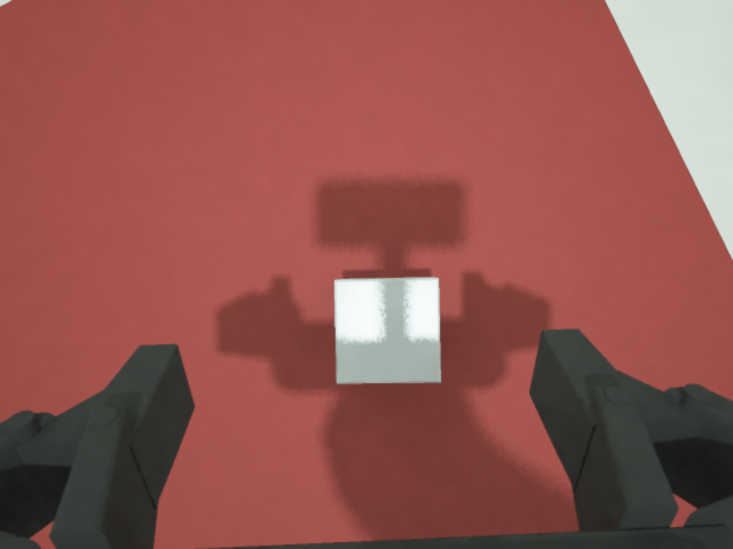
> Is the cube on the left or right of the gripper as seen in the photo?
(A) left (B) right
(B) right
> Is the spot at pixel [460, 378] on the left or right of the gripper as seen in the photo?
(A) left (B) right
(B) right
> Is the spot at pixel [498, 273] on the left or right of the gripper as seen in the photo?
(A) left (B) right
(B) right
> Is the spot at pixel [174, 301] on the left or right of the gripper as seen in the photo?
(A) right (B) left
(B) left
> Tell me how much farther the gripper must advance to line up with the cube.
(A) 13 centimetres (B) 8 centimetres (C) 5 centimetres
(B) 8 centimetres
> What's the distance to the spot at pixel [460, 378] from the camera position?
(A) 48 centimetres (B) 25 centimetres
(B) 25 centimetres
